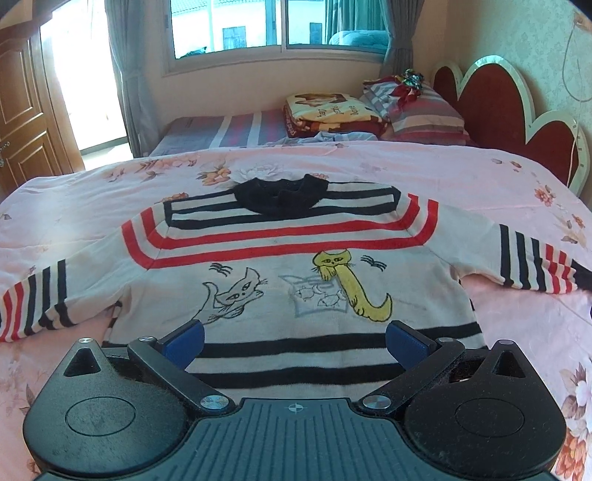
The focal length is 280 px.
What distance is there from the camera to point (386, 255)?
343 mm

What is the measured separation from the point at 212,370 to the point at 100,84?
3511mm

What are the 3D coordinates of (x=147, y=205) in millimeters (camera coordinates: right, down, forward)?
(-272, -93, 446)

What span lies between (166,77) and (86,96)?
1.706 meters

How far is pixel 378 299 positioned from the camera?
29.7 cm

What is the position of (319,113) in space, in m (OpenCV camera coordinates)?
(0.115, -0.734, 1.283)

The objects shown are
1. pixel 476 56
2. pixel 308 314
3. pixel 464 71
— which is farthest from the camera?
pixel 464 71

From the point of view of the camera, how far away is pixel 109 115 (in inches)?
94.13

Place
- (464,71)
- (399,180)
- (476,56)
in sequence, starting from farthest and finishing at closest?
(464,71), (476,56), (399,180)

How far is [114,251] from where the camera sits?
35.4 cm

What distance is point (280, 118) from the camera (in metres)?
1.583

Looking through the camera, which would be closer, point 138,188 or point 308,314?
point 308,314

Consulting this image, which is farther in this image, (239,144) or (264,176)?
(239,144)

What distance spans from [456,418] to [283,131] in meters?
1.539

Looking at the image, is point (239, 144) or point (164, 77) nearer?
point (239, 144)

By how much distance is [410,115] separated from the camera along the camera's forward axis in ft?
3.870

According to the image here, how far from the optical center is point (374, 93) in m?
1.424

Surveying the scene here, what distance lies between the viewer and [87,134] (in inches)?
93.50

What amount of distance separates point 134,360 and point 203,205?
0.376 metres

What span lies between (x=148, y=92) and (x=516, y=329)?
2203mm

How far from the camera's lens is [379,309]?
0.289 metres

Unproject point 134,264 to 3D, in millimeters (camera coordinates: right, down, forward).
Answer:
(-222, 11, 332)

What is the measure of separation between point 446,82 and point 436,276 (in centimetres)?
188.2
